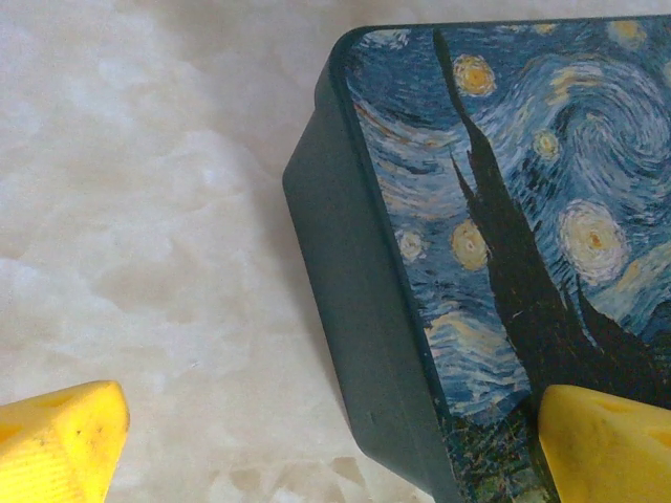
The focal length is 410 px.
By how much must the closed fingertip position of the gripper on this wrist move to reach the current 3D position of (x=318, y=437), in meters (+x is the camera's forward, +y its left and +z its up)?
(0.057, 0.005, -0.033)

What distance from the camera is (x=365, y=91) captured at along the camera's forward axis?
0.099 m

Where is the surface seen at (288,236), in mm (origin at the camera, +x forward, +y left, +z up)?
(164, 16, 7)

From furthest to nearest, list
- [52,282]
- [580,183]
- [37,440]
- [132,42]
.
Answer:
[132,42] → [52,282] → [580,183] → [37,440]

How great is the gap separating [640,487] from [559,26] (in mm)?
123

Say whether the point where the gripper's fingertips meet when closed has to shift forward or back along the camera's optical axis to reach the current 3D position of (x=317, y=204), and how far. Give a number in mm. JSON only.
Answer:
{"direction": "forward", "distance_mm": 37}

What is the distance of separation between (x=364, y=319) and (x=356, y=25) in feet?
0.496

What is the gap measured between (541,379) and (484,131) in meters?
0.063

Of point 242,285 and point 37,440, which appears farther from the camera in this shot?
point 242,285

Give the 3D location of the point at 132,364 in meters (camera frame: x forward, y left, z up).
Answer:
(0.138, 0.066, -0.037)

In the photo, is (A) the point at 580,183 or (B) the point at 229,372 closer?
(A) the point at 580,183

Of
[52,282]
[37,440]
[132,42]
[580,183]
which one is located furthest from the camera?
[132,42]

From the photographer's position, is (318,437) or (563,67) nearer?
(563,67)

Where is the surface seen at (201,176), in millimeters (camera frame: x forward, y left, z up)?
(159, 49, 30)

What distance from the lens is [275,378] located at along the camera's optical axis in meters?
0.151

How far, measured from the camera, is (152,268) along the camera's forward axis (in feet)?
0.481

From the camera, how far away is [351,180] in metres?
0.101

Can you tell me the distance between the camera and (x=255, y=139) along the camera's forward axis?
0.552 ft

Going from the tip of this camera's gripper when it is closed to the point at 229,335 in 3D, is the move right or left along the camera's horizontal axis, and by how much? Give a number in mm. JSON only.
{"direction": "left", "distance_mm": 37}

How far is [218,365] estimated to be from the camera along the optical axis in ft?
0.479

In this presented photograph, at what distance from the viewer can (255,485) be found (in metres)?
0.141

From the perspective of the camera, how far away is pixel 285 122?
0.571 feet

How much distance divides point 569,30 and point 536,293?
0.084 m

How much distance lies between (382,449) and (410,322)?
0.059 metres

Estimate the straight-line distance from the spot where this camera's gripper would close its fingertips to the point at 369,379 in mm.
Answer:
32

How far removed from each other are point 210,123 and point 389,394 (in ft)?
0.402

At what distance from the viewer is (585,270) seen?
10.6 centimetres
